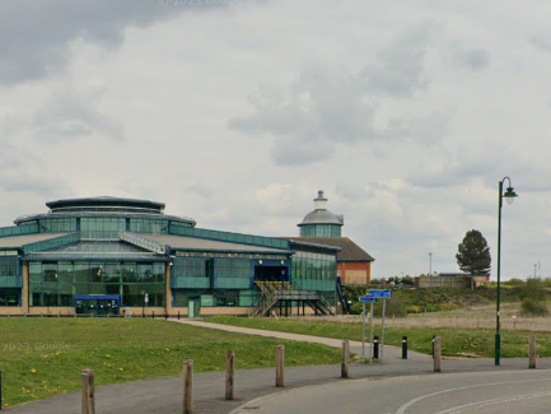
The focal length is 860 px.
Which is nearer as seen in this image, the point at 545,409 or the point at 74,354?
the point at 545,409

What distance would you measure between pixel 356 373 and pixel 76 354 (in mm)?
9874

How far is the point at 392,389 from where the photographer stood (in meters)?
26.0

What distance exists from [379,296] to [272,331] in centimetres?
2184

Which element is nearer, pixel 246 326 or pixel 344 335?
pixel 344 335

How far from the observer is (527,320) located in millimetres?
67254

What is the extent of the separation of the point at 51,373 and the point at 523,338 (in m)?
29.4

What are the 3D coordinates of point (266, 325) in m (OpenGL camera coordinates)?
(-0.63, -8.30, -60.30)

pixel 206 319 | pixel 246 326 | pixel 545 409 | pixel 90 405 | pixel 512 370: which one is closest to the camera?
pixel 90 405

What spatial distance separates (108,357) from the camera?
30625mm

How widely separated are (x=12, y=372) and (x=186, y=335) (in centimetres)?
2648

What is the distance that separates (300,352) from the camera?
38516mm

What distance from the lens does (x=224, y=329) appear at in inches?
2330

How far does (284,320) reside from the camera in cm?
6788

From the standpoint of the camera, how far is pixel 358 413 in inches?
789

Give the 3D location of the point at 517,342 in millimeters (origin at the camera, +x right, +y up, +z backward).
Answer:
(12647, -7073, -45494)

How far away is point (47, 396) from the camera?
22744 mm

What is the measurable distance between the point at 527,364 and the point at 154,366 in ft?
51.7

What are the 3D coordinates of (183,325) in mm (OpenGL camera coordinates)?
(-6849, -8850, -64061)

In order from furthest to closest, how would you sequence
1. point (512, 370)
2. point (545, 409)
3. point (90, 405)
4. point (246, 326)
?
point (246, 326) → point (512, 370) → point (545, 409) → point (90, 405)

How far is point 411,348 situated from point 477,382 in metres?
15.1

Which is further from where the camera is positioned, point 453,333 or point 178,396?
point 453,333

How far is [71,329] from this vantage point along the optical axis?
5606cm
